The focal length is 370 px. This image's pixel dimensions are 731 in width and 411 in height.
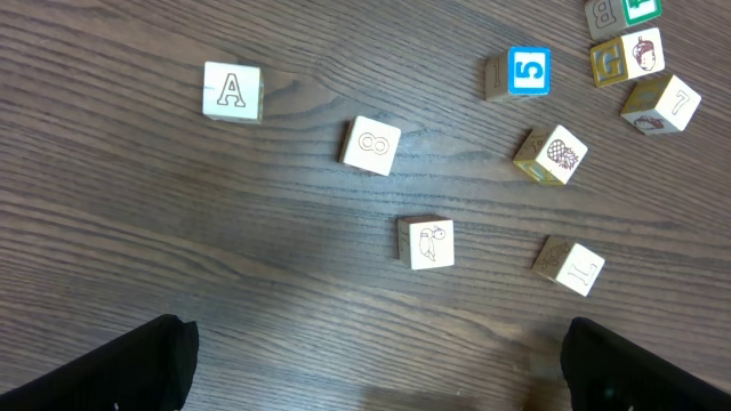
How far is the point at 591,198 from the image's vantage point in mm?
294

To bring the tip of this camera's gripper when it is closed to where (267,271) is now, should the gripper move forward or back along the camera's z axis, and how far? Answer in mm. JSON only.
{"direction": "forward", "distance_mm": 156}

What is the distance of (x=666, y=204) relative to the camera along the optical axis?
1.011 feet

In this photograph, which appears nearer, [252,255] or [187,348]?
[187,348]

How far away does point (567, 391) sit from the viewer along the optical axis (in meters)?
0.307

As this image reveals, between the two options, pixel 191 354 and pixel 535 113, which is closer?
pixel 191 354

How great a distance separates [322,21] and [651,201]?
0.297m

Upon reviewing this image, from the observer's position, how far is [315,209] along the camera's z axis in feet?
0.834

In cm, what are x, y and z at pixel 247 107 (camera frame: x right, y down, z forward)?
(-6.9, -5.6, 21.2)

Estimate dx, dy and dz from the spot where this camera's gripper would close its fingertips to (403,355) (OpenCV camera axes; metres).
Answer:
(0.028, 0.077, 0.181)

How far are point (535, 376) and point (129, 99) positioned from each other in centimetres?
35.6

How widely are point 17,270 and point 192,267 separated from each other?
100 mm

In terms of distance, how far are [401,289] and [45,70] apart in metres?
0.263

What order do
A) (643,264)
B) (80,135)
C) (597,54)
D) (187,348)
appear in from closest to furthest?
(187,348) < (80,135) < (597,54) < (643,264)

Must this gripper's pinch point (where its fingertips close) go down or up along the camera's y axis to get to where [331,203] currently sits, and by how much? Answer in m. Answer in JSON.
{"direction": "up", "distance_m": 0.036}

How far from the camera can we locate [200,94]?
23.4 centimetres

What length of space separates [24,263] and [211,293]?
110mm

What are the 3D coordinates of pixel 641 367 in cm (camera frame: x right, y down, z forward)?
(5.1, 3.0, 6.8)

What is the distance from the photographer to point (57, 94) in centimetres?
21.9

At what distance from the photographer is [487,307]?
0.285 m

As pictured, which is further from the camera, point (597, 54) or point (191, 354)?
point (597, 54)

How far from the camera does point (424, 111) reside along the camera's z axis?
262 mm

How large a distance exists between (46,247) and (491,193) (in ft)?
0.973

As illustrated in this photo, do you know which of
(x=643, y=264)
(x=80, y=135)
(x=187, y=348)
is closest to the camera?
(x=187, y=348)

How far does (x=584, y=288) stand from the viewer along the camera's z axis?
26.5cm

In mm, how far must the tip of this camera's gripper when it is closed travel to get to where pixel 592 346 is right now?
52

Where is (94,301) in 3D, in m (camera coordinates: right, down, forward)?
(-0.173, 0.061, 0.233)
